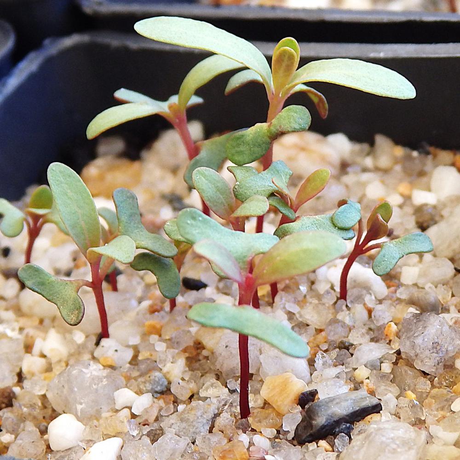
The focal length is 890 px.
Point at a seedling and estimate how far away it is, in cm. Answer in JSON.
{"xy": [250, 278], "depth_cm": 9.1}
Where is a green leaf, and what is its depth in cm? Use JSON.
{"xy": [205, 41], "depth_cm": 10.0}
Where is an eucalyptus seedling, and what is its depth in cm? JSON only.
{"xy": [272, 80], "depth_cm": 10.6}
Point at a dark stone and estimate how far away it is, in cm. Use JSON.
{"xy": [335, 415], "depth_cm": 9.6}
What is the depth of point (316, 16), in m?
0.134
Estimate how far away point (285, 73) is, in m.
0.104
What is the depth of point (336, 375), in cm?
10.3
